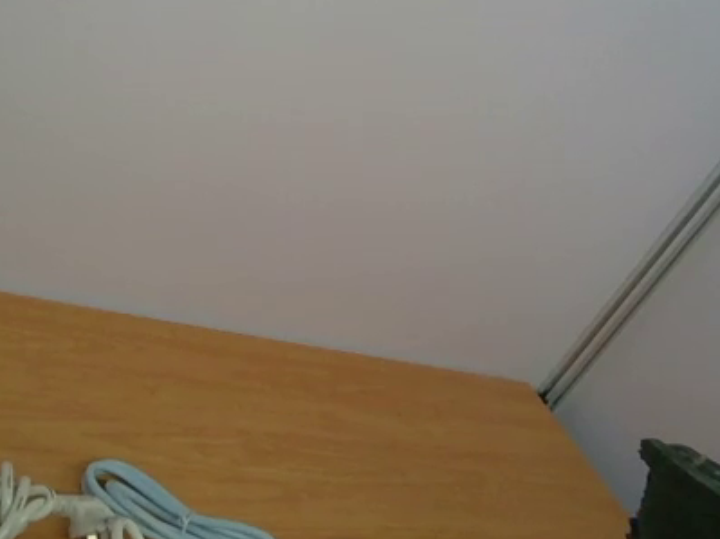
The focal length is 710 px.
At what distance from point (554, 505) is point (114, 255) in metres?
0.580

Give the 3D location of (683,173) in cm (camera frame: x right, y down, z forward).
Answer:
(41.3, -12.4, 93.5)

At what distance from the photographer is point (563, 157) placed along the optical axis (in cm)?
84.5

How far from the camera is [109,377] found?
2.155ft

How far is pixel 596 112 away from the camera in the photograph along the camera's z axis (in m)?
0.820

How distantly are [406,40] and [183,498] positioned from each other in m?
0.464

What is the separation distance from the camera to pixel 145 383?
26.64 inches

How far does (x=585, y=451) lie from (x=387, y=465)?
1.360 feet

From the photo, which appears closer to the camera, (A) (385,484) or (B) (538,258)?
(A) (385,484)

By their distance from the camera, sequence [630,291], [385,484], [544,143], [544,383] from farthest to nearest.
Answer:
[544,383] > [630,291] > [544,143] > [385,484]

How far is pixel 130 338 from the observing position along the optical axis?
0.717 metres

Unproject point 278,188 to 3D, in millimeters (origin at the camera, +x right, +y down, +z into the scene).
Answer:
(-85, -84, 726)

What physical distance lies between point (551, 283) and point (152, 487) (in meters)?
0.614

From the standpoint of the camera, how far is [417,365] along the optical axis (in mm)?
966

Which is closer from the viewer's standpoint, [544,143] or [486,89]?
[486,89]

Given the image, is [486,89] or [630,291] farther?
[630,291]

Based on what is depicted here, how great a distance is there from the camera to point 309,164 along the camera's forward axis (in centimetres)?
72.2

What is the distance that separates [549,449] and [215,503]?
514mm

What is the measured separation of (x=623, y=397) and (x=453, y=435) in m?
0.293

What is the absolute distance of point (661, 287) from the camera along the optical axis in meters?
1.007

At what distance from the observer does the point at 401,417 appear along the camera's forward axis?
846mm

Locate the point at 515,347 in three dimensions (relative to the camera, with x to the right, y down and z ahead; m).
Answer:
(0.219, 0.109, 1.034)

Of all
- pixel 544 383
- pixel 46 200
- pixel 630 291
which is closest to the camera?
pixel 46 200
